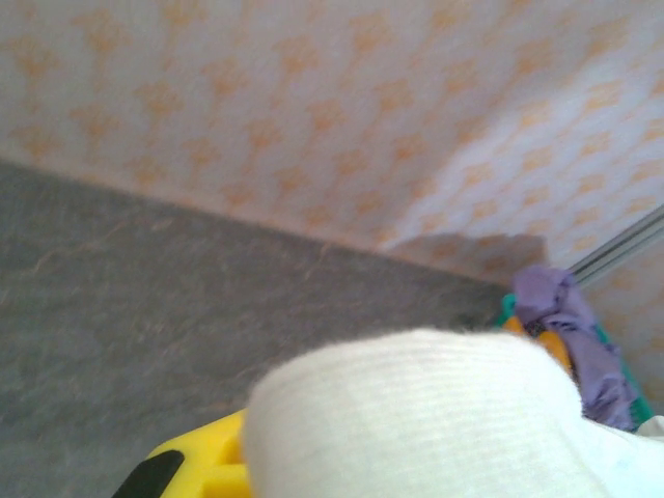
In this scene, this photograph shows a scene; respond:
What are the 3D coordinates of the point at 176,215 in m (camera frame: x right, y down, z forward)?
(-0.233, -0.054, 0.633)

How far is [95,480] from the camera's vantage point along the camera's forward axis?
1.288 ft

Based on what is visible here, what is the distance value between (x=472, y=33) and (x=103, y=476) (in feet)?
2.107

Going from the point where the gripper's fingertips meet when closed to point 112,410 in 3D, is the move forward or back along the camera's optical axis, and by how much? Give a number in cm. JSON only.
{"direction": "forward", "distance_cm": 34.1}

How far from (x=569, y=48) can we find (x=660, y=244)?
49.6 centimetres

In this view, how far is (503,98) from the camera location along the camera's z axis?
575 millimetres

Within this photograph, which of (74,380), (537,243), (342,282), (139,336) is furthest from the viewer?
(537,243)

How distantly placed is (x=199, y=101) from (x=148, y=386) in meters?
0.362

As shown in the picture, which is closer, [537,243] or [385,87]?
[385,87]

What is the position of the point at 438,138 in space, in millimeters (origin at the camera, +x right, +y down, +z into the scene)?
(169, -170, 620)

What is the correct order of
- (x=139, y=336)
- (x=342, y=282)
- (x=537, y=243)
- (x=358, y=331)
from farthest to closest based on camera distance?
(x=537, y=243), (x=342, y=282), (x=358, y=331), (x=139, y=336)

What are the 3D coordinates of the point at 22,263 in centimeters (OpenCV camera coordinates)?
(-36.6, 1.6, 48.6)

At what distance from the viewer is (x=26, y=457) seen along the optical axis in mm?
382

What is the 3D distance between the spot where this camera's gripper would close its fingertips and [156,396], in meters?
0.438

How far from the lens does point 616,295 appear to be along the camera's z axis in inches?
33.71

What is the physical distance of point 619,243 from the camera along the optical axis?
84.7 centimetres

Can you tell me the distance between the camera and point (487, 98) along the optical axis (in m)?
0.574

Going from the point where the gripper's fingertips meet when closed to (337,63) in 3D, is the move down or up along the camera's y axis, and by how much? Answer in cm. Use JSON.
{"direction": "up", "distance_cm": 27.1}

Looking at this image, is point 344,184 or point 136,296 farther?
point 344,184

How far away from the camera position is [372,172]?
66.1 centimetres

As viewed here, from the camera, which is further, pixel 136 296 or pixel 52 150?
pixel 52 150

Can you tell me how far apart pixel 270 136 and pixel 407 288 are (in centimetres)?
37.7

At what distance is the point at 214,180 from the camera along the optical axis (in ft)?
2.102

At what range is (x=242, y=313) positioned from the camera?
578 millimetres

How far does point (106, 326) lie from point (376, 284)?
1.425ft

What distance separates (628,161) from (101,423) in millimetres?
866

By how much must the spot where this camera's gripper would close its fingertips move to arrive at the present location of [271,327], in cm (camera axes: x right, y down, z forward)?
(-8.1, 7.6, 49.3)
